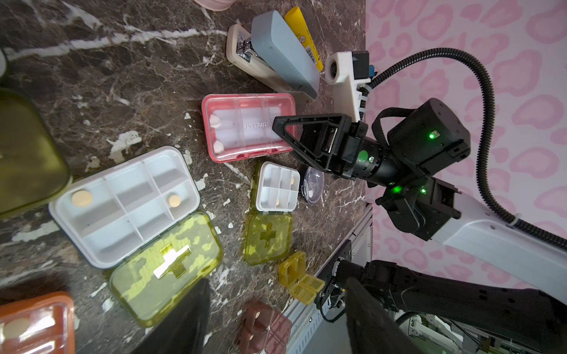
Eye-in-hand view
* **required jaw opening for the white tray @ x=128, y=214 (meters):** 0.064
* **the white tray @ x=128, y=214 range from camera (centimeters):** 15.9
